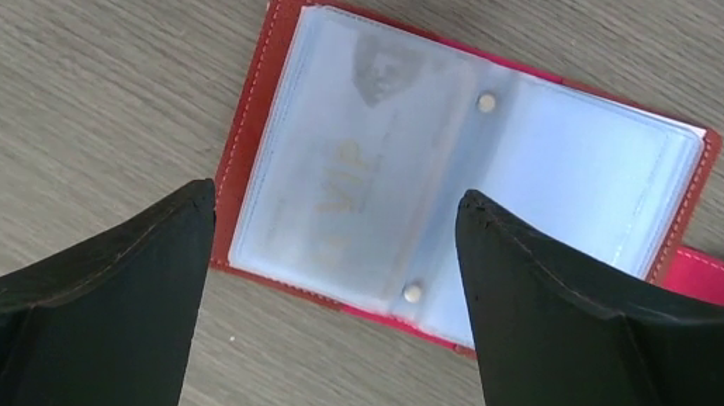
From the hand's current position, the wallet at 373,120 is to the right.
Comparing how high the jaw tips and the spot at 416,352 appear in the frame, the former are higher.
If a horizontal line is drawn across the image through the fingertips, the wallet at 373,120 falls above it.
